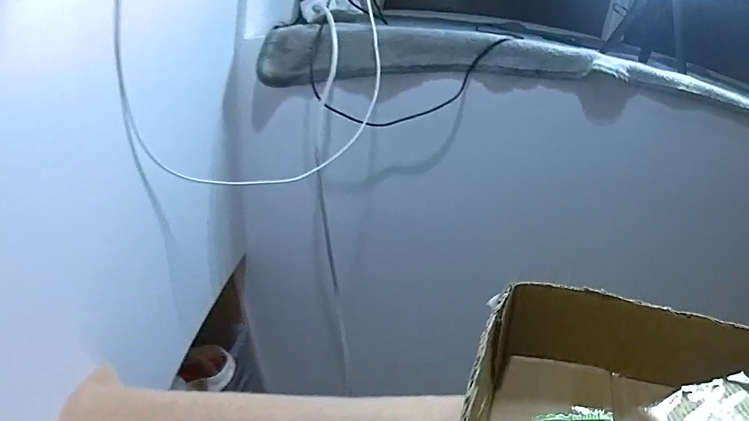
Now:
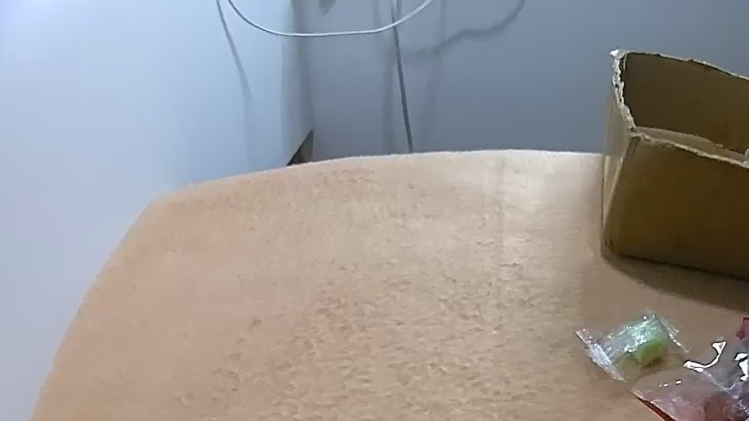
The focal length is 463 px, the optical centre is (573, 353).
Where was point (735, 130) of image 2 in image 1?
[636, 356]
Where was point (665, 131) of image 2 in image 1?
[558, 361]
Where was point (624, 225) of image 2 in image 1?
out of view
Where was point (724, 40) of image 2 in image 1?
[664, 178]
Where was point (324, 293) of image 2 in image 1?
out of view
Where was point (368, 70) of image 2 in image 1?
[298, 201]
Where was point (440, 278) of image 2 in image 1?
out of view
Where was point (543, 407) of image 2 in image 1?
out of view
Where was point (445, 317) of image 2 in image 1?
out of view
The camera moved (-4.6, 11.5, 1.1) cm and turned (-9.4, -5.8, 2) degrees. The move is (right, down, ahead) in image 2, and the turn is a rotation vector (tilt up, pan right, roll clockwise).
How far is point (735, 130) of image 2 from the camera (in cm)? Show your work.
Same point in image 1: (636, 356)
Lens distortion: too large to triangulate
Depth ≈ 30.2 cm
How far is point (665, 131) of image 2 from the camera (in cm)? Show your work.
Same point in image 1: (558, 361)
Lens distortion: too large to triangulate
Depth ≈ 30.5 cm
